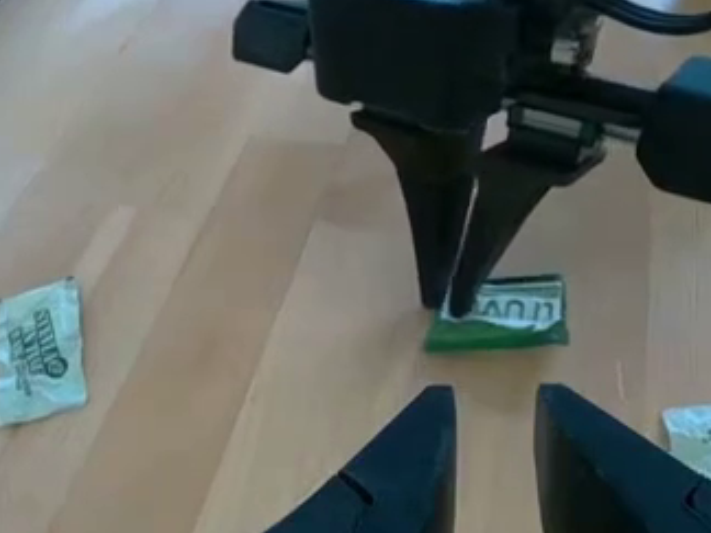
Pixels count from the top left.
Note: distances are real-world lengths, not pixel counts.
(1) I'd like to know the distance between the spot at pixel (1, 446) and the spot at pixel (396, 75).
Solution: approx. 195 mm
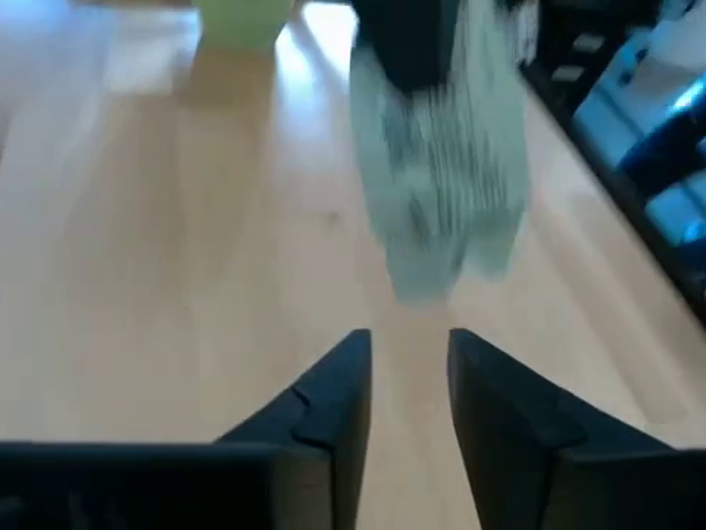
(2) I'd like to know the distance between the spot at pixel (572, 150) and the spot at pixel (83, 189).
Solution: approx. 387 mm
